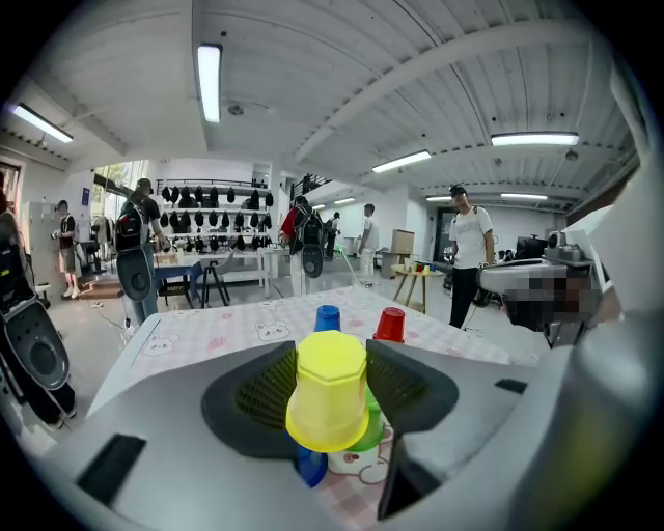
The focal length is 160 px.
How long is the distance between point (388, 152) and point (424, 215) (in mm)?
3056

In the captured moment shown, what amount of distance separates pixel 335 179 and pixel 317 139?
1.737 m

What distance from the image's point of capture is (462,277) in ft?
4.126

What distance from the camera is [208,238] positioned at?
232.2 cm

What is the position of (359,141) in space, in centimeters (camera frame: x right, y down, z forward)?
(56.3, -239.1, 253.1)

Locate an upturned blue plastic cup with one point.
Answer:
(309, 467)

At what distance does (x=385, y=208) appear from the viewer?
4.936 m

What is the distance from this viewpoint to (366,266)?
10.066 ft

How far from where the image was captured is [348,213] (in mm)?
6046

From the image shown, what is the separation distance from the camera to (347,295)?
2.032 ft

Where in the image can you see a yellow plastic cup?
(327, 398)

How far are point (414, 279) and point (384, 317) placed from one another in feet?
5.014

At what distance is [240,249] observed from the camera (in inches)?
102.39

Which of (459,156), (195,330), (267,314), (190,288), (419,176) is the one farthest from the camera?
(419,176)

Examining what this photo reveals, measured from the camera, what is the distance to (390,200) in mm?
4768

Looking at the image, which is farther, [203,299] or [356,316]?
[203,299]

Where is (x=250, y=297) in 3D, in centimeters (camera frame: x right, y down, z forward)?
(-128.7, 50.8, 236.3)

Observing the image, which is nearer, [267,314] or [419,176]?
[267,314]

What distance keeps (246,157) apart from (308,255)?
2.794 meters

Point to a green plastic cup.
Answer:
[372,426]
